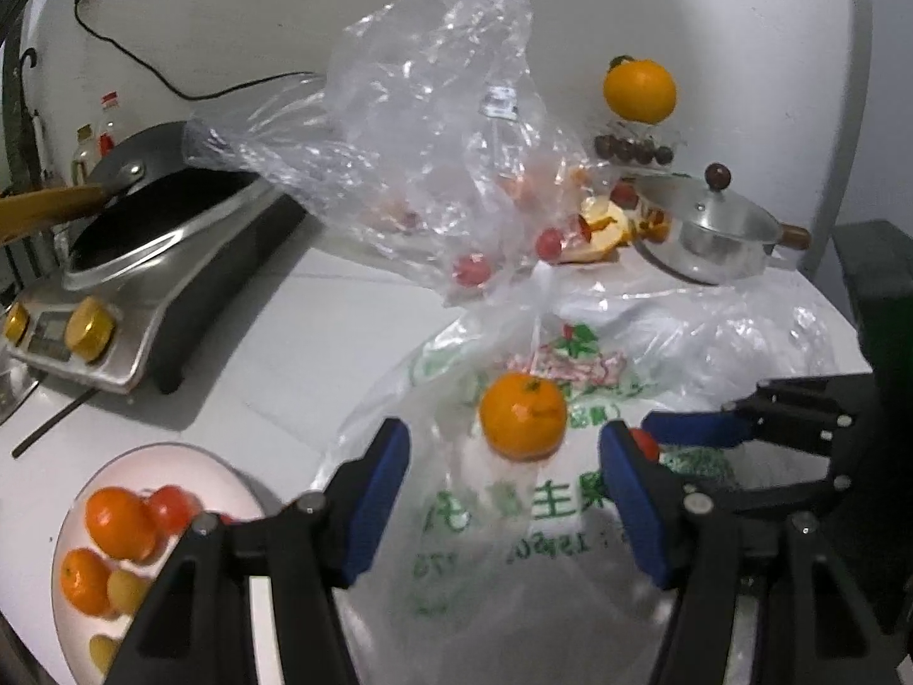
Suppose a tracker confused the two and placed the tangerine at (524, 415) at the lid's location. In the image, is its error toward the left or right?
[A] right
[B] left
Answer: [A] right
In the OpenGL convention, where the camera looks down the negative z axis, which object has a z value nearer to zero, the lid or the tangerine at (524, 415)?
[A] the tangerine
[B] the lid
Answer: [A] the tangerine
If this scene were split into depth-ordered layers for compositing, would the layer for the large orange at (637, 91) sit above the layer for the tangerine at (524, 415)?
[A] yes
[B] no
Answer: [B] no
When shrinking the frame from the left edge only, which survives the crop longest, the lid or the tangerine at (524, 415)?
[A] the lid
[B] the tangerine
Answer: [A] the lid
